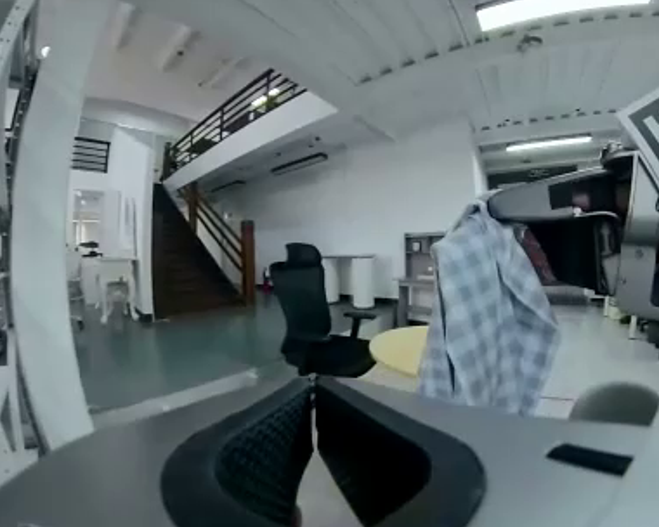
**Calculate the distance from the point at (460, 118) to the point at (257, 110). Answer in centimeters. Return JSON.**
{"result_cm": 309.6}

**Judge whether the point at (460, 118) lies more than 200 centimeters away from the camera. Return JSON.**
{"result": true}

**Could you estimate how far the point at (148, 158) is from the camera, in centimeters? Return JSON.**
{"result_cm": 253.5}

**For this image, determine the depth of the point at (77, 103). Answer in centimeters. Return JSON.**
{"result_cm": 70.0}

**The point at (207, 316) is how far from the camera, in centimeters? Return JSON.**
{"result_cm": 296.2}

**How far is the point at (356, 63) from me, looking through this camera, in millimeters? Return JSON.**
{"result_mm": 2108}

